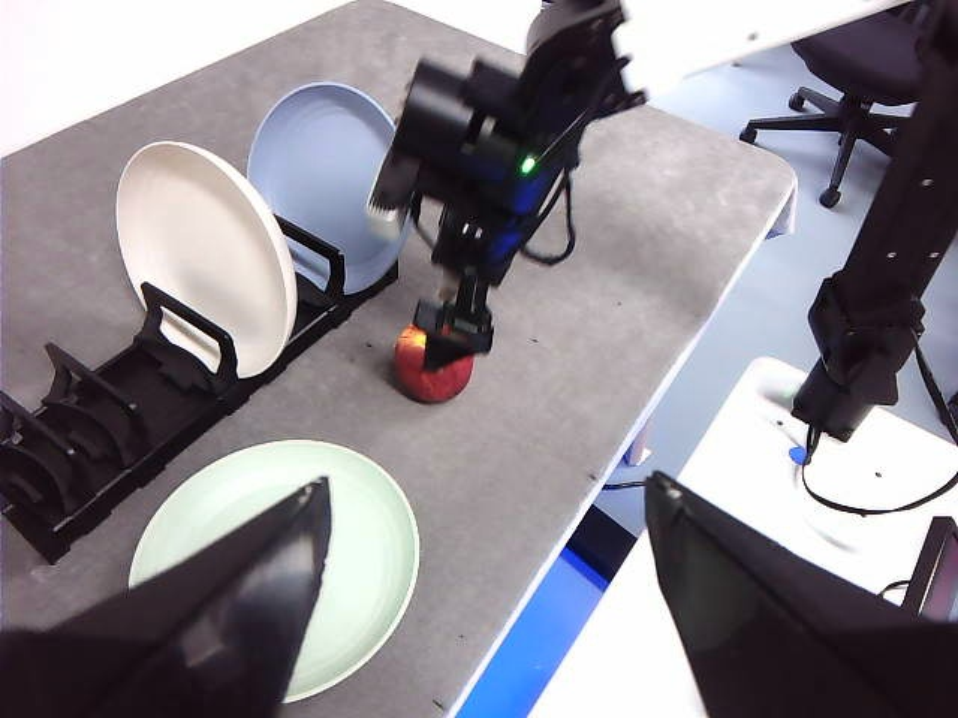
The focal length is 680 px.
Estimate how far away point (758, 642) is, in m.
0.09
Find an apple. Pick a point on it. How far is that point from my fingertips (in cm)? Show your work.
Where the fingertips would meet: at (489, 497), depth ≈ 13.3 cm
Apple: at (430, 388), depth ≈ 59.5 cm
Forward = object depth - fingertip depth = 59.5 - 13.3 = 46.2 cm
Right of the fingertips ≈ -5.2 cm
Down from the fingertips ≈ -0.2 cm
Distance = sqrt(forward^2 + right^2 + down^2) = sqrt(46.2^2 + (-5.2)^2 + (-0.2)^2) = 46.5 cm
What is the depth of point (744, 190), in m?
0.88
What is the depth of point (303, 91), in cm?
64.5
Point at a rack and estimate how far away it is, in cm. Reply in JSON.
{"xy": [108, 425], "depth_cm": 55.1}
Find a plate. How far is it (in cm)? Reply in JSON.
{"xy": [201, 238], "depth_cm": 58.6}
